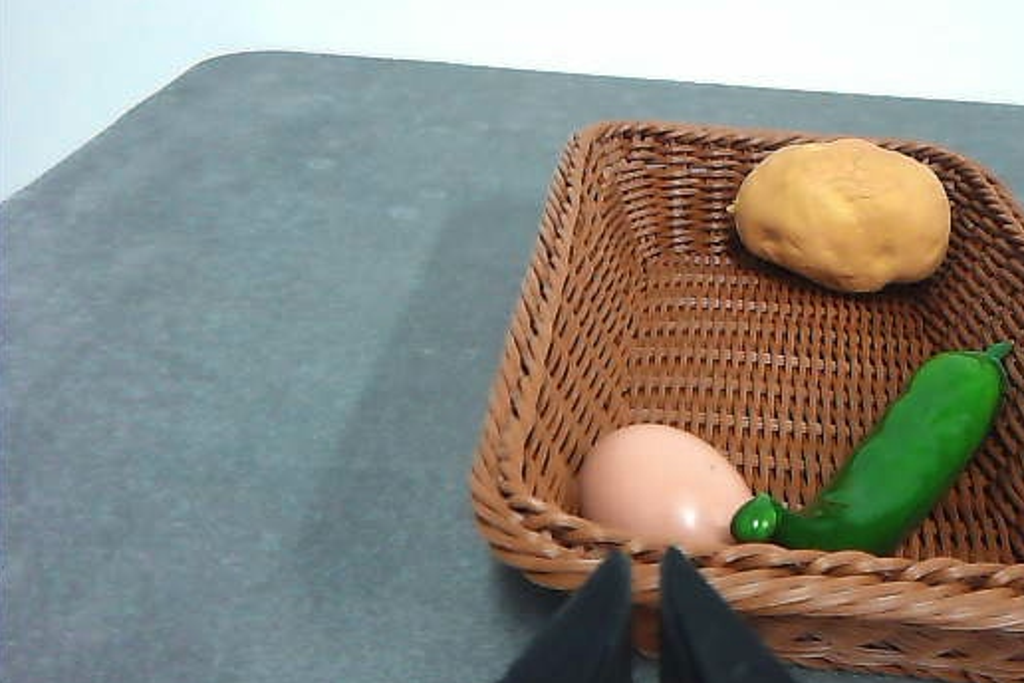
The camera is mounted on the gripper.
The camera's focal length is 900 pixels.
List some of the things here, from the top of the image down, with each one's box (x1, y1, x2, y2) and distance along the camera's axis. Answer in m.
1. green pepper: [730, 342, 1012, 554]; 0.279 m
2. pink egg: [577, 423, 752, 548]; 0.242 m

